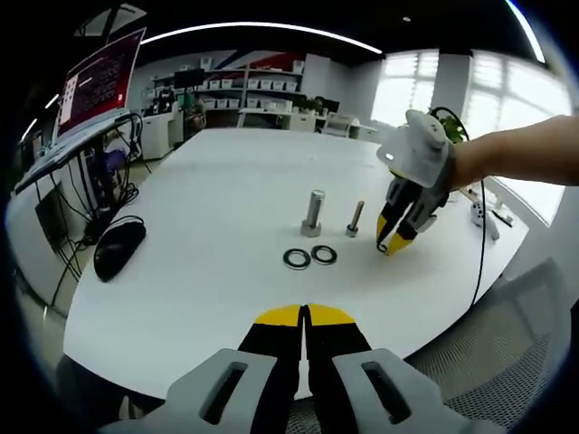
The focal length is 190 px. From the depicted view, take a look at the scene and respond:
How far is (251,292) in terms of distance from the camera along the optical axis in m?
0.192

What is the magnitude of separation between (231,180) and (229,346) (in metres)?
0.352

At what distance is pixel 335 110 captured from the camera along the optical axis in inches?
134.65

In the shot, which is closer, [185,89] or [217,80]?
[185,89]

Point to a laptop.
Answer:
[96,86]

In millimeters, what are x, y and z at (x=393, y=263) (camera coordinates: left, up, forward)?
(-138, -65, 257)

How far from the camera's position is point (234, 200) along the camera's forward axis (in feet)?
1.112

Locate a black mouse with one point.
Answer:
[118,246]

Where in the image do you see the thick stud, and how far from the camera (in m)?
(314,213), 0.271 m

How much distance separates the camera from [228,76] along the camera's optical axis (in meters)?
3.827

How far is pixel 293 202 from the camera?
362 millimetres

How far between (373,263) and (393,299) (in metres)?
0.064

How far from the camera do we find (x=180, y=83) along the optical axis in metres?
2.495

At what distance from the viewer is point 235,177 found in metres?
0.421

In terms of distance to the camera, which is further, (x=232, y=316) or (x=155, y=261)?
(x=155, y=261)

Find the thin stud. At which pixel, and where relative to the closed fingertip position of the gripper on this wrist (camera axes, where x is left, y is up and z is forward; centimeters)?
(355,218), offset (-8.7, 5.2, 16.2)

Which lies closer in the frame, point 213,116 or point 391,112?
point 391,112

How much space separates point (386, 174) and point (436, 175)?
1.673 ft

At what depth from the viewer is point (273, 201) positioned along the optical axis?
35.4cm

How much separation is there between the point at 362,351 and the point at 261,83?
5.608 m

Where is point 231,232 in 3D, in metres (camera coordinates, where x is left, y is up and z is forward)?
(0.101, -0.019, 0.266)
